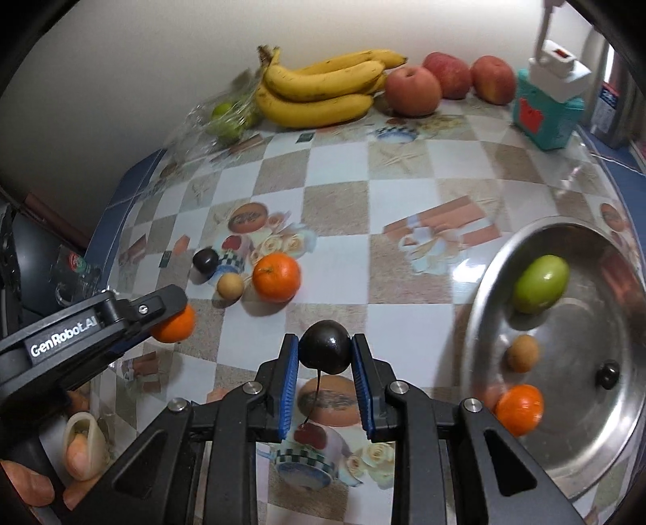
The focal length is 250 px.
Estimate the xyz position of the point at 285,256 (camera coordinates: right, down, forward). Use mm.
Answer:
(-29, -17, 195)

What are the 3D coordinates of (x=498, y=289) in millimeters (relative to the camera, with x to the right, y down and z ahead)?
(120, 8, 138)

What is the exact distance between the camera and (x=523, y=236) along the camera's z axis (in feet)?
0.440

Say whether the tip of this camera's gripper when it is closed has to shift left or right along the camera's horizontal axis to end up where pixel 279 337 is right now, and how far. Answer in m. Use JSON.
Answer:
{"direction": "left", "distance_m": 0.036}

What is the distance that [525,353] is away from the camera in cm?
11.8

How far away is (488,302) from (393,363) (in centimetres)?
7.9

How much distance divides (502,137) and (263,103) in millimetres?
319

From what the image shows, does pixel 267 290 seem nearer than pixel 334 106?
Yes

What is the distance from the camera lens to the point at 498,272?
0.439ft

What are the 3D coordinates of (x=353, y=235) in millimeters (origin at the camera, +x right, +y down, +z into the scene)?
(28, -37, 212)

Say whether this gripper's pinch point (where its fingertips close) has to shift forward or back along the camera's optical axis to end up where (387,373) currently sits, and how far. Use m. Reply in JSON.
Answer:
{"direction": "back", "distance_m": 0.039}

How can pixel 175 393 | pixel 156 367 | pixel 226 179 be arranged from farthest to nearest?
1. pixel 226 179
2. pixel 156 367
3. pixel 175 393

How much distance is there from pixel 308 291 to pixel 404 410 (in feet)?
0.479

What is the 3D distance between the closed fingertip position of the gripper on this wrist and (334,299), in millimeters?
71

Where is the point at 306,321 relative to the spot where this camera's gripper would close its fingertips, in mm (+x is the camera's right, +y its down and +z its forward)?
(-13, -2, 68)

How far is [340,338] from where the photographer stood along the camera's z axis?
116 millimetres

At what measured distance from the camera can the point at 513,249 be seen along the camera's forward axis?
134 millimetres

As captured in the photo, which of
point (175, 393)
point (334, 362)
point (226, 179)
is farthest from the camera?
point (226, 179)

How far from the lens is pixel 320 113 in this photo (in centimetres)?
26.4

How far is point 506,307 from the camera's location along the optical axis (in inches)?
5.81

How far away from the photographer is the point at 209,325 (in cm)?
22.4

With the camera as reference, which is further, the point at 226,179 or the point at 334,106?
the point at 226,179

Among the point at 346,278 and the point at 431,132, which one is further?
the point at 431,132

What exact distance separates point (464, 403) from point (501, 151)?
0.272 meters

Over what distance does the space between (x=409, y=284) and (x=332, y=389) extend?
99 mm

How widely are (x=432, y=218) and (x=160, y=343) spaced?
0.315m

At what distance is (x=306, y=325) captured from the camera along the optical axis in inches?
7.73
